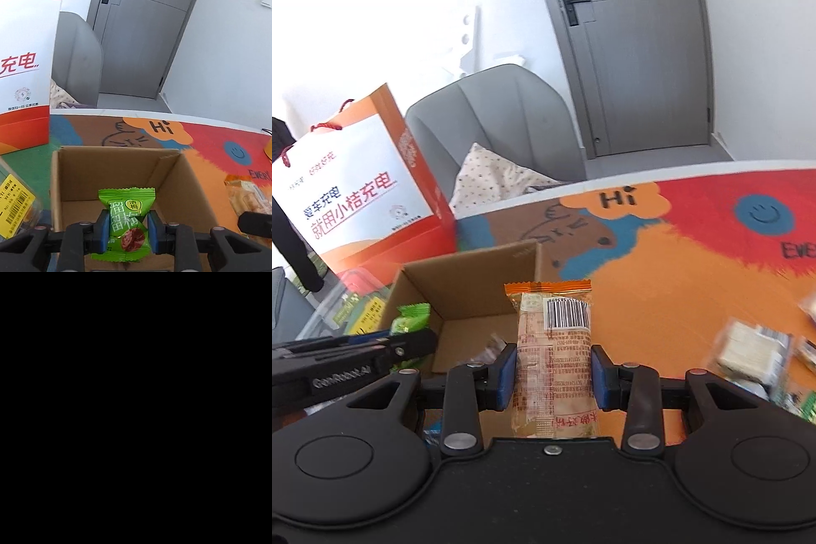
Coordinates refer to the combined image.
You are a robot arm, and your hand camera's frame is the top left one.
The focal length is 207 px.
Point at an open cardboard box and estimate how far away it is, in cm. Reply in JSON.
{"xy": [115, 174], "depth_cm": 24.8}
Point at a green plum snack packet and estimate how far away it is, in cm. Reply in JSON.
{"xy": [124, 224], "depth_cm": 13.9}
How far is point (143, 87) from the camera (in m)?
1.966
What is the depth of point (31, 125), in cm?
29.4
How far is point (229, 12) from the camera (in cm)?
101.3
